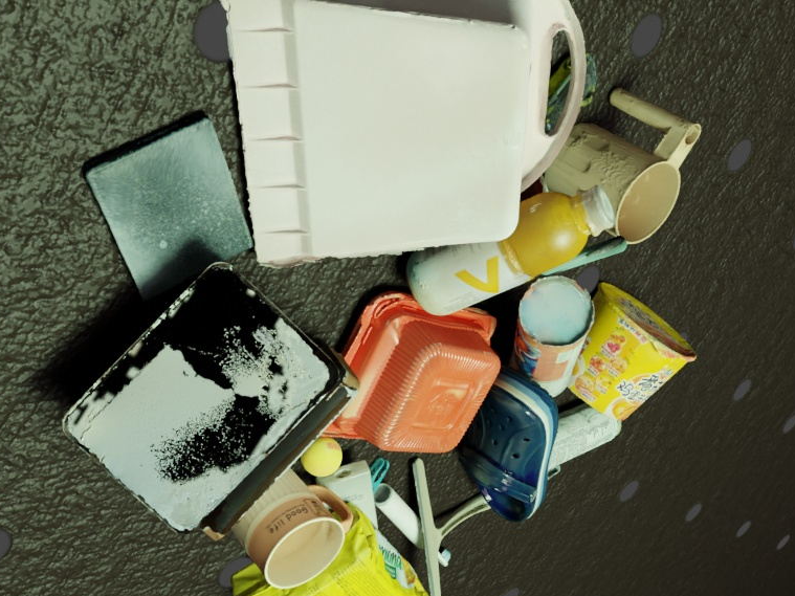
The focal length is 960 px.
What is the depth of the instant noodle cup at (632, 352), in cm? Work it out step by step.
Opposite edges: (598, 285), (692, 361)
Physical size across the view ≈ 13.9 cm
Apparent size = √((692 − 598)² + (361 − 285)²) = 121 px
Depth = focal length × physical size ÷ apparent size = 960 × 13.9 ÷ 121 = 110.3 cm
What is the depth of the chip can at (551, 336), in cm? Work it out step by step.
Opposite edges: (569, 277), (531, 379)
Physical size across the view ≈ 10.9 cm
Apparent size = √((569 − 531)² + (379 − 277)²) = 109 px
Depth = focal length × physical size ÷ apparent size = 960 × 10.9 ÷ 109 = 96.0 cm
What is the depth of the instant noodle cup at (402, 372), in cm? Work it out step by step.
Opposite edges: (411, 295), (374, 446)
Physical size across the view ≈ 15.2 cm
Apparent size = √((411 − 374)² + (446 − 295)²) = 155 px
Depth = focal length × physical size ÷ apparent size = 960 × 15.2 ÷ 155 = 94.1 cm
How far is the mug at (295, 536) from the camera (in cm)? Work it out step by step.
Opposite edges: (253, 564), (320, 498)
Physical size across the view ≈ 8.9 cm
Apparent size = √((320 − 253)² + (564 − 498)²) = 94 px
Depth = focal length × physical size ÷ apparent size = 960 × 8.9 ÷ 94 = 90.9 cm
